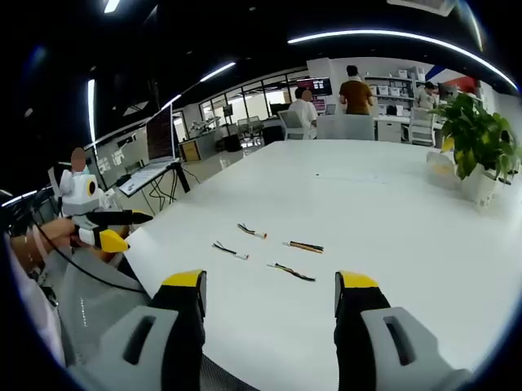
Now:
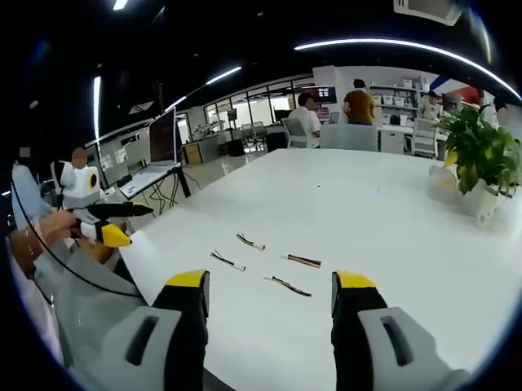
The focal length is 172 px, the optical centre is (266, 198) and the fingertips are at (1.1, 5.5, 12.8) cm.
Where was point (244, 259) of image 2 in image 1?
[246, 248]
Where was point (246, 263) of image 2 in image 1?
[249, 252]
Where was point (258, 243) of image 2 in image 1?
[260, 232]
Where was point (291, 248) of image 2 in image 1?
[292, 235]
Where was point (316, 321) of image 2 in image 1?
[320, 306]
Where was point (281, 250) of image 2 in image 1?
[283, 237]
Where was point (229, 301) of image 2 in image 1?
[232, 290]
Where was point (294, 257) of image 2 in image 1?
[296, 243]
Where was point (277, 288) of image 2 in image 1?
[280, 275]
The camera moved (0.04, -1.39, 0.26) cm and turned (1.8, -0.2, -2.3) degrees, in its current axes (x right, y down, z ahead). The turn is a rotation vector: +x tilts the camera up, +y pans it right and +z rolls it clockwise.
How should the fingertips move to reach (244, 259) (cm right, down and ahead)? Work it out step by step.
Match in image 1: (246, 248)
Lens distortion: small
Without the rotation = (246, 248) rotated by (-1.8, 0.2, 2.3) degrees = (244, 253)
Parallax in y = 253 − 259 = -6 px, too small to triangulate
Depth ≈ 34.8 cm
Right of the camera ≈ -4.8 cm
Down from the camera ≈ 12.9 cm
From the fingertips = (right, down, depth) − fingertips = (-4.8, 12.9, 34.8) − (1.1, 5.5, 12.8) = (-5.9, 7.4, 22.0) cm
Between the fingers? no
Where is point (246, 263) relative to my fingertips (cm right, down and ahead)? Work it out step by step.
Match in image 1: (249, 252)
Lens distortion: small
Without the rotation = (249, 252) rotated by (-1.8, 0.2, 2.3) degrees = (247, 257)
Parallax in y = 257 − 263 = -6 px, too small to triangulate
Depth ≈ 33.7 cm
Right of the camera ≈ -4.2 cm
Down from the camera ≈ 13.4 cm
From the fingertips = (right, down, depth) − fingertips = (-4.2, 13.4, 33.7) − (1.1, 5.5, 12.8) = (-5.3, 7.9, 20.9) cm
Between the fingers? no
